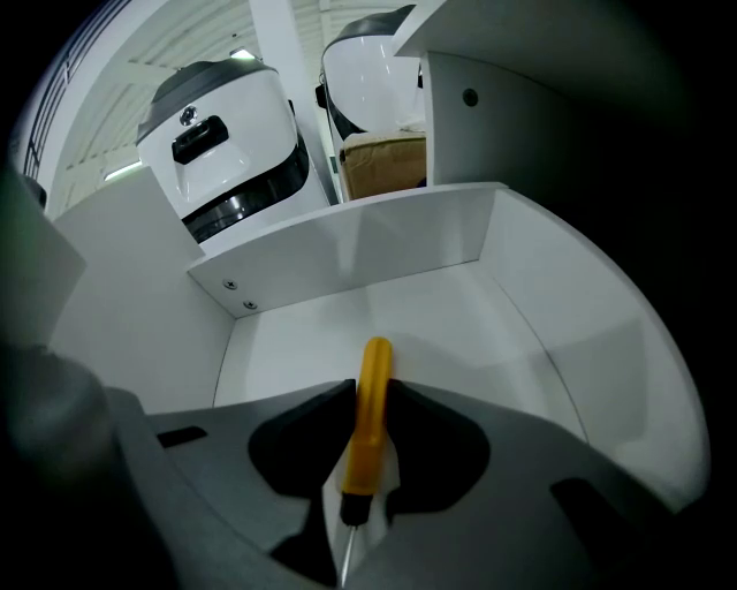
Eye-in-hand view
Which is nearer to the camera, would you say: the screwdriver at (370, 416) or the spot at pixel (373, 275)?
the screwdriver at (370, 416)
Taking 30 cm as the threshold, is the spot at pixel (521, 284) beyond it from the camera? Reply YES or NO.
NO
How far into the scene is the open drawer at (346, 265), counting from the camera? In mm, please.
155 mm
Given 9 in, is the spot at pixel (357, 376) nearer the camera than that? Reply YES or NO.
YES
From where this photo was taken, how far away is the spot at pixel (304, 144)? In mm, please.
480 mm
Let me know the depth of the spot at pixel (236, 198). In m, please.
0.402 m
